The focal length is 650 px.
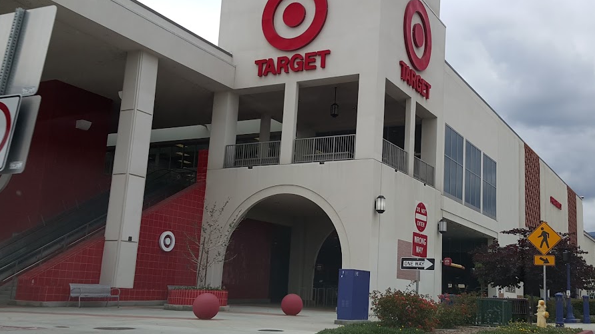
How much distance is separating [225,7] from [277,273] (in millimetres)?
14260

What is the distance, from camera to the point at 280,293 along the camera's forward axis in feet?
114

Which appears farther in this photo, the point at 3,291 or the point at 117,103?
the point at 117,103

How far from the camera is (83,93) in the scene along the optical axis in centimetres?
3010

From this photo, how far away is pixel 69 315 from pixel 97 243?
5.60m

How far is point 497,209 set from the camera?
1607 inches

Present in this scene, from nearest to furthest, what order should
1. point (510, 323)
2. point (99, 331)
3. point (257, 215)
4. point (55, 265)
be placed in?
point (99, 331) → point (510, 323) → point (55, 265) → point (257, 215)

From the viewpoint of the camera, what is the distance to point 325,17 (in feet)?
85.5

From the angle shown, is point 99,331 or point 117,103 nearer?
point 99,331

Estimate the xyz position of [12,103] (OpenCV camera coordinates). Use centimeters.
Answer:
(-205, -46, 478)

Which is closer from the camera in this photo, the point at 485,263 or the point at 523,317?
the point at 523,317

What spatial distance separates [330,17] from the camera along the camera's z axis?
26071mm

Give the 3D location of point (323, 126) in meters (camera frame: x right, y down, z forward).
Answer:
(1.39, -2.15, 34.07)

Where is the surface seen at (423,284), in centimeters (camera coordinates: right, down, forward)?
(540, 504, 2761)

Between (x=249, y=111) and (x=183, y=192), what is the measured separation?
7.11 meters

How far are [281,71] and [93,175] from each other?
10211 mm

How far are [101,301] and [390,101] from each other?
49.6 feet

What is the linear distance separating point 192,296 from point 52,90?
11649 millimetres

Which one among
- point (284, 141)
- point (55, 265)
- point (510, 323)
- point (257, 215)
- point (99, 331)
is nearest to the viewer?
point (99, 331)

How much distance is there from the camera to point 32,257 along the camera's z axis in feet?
79.8

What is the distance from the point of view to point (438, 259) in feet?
95.4

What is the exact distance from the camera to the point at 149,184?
1293 inches

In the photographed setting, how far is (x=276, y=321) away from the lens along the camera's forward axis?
19.4 metres
